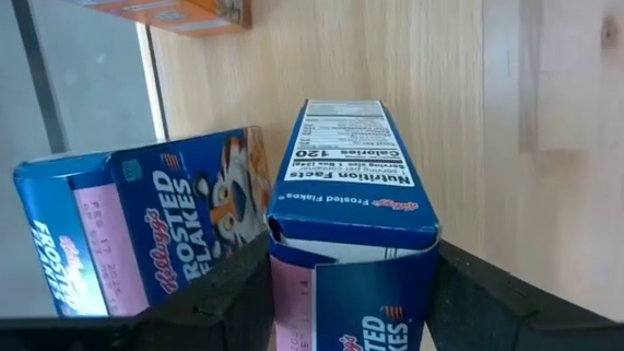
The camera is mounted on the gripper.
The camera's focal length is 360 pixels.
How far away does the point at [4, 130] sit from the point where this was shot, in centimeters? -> Maybe 140.5 centimeters.
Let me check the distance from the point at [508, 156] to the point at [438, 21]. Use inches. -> Just about 4.1 inches.
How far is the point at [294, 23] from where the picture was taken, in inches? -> 8.0 inches or so.
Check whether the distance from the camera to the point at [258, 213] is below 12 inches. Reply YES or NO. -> YES
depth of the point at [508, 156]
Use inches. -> 9.1 inches, roughly.
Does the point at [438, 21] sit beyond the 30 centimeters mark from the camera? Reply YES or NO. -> NO
